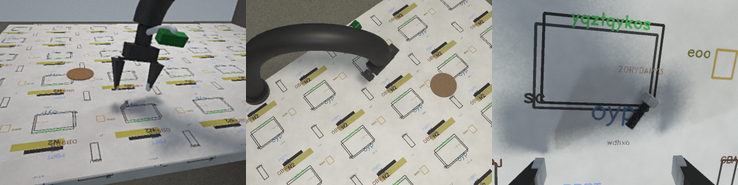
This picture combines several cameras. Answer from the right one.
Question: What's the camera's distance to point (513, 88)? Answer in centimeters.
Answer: Roughly 16.7 cm from the viewpoint.

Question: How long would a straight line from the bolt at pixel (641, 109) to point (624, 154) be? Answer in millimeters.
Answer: I get 41 mm.

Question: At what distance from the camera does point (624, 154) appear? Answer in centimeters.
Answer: Roughly 19.9 cm from the viewpoint.

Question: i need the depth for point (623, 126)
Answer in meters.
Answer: Close to 0.193 m.

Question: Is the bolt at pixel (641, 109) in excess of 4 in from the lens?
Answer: yep

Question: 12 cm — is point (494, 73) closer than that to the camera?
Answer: nope

